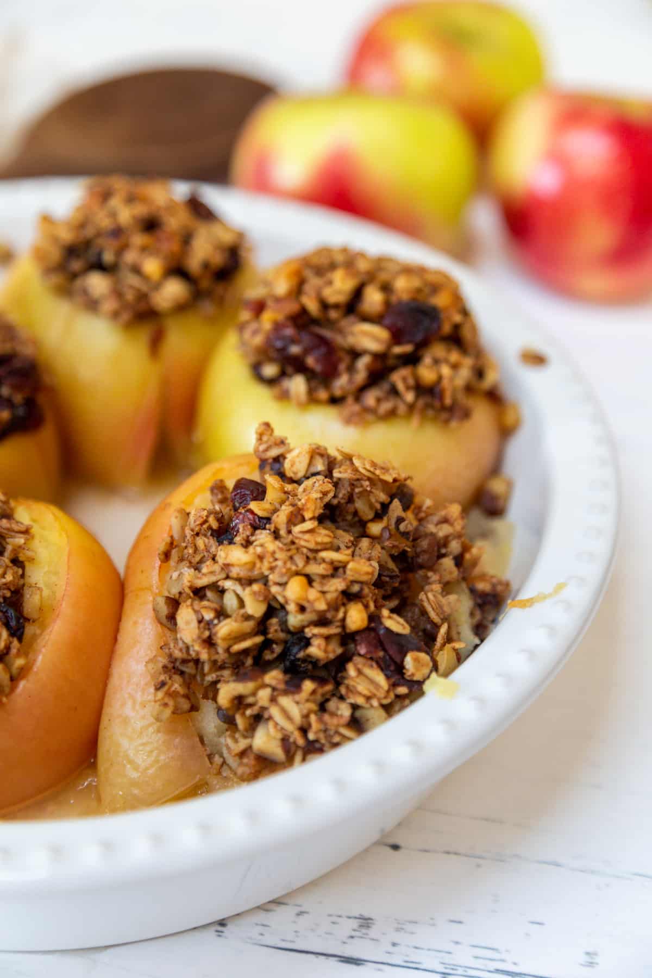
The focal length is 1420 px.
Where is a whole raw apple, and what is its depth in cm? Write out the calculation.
Position in the image: (364, 161)
Opposite edges: (240, 135), (475, 184)
Size in pixels = √((475 − 240)² + (184 − 135)²) = 240 px
True size ≈ 7.8 cm
Depth = focal length × true size / size in pixels = 1420 × 7.8 / 240 = 46.1 cm
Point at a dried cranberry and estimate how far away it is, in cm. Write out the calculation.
Position in the image: (412, 322)
Opposite edges: (382, 323), (441, 320)
Size in pixels = √((441 − 382)² + (323 − 320)²) = 59 px
True size ≈ 1.4 cm
Depth = focal length × true size / size in pixels = 1420 × 1.4 / 59 = 33.7 cm
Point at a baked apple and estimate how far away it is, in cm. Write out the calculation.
Position in the image: (280, 619)
Opposite edges: (98, 751), (456, 505)
Size in pixels = √((456 − 98)² + (751 − 505)²) = 434 px
True size ≈ 8.6 cm
Depth = focal length × true size / size in pixels = 1420 × 8.6 / 434 = 28.1 cm
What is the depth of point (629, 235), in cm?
45.0
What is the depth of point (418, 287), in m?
0.336
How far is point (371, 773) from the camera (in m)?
0.258
